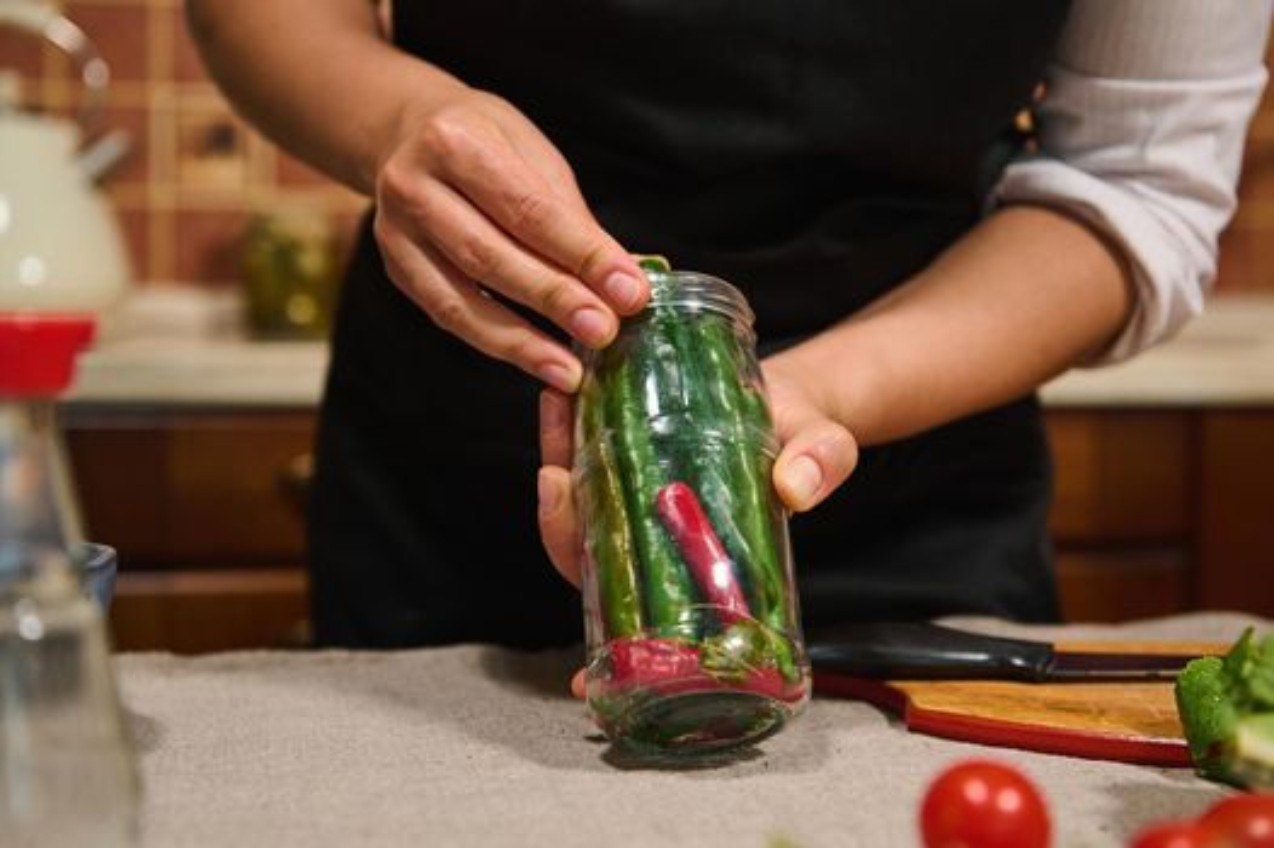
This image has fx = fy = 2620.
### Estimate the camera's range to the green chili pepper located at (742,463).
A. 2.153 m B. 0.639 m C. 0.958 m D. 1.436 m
C

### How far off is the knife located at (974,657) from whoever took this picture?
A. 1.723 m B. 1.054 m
B

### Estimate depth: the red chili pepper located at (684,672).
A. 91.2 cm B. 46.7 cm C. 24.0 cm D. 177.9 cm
A

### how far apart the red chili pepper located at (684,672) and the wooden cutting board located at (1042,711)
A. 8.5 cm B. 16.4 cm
B

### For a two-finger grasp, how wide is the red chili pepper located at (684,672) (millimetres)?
16 mm

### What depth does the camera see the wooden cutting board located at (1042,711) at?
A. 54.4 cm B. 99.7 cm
B

